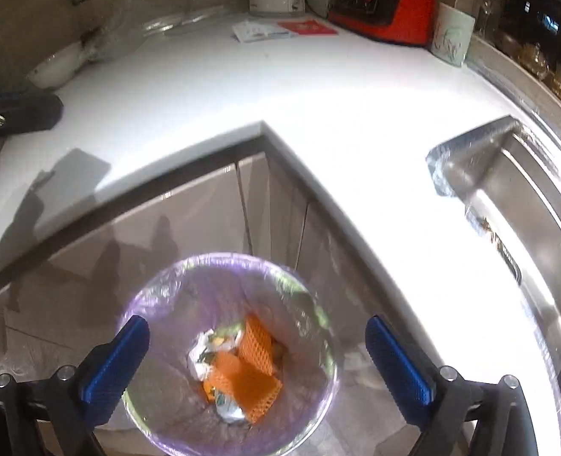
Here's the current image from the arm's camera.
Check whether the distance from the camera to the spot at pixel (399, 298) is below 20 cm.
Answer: Yes
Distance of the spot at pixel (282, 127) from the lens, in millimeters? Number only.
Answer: 230
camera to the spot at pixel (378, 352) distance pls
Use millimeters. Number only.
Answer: 94
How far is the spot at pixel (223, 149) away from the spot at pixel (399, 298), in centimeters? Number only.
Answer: 20.6
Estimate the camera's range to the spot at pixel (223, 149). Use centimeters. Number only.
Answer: 25.1
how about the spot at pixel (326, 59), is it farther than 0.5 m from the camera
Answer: No
